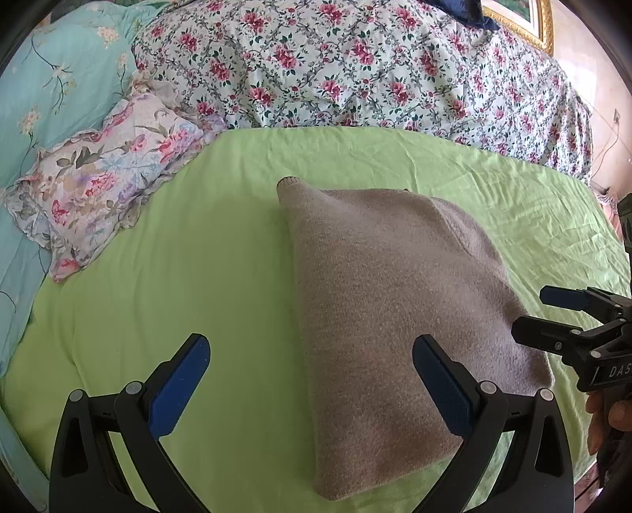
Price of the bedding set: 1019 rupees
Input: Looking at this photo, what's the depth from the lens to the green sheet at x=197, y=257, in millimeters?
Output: About 276 millimeters.
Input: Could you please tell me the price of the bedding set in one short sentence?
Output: The bedding set costs 1019 rupees.
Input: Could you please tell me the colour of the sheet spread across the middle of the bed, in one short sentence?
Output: The sheet is light green.
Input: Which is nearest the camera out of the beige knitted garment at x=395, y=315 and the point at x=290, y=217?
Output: The beige knitted garment at x=395, y=315.
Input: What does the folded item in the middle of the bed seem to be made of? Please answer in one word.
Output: Fabric
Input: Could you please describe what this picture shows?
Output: A folded brownish-grey piece of fabric lies on a green sheet, with floral bedding behind it and black robotic grippers reaching in from the bottom and right.
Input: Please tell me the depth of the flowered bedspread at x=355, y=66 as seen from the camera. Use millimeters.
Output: About 349 millimeters.
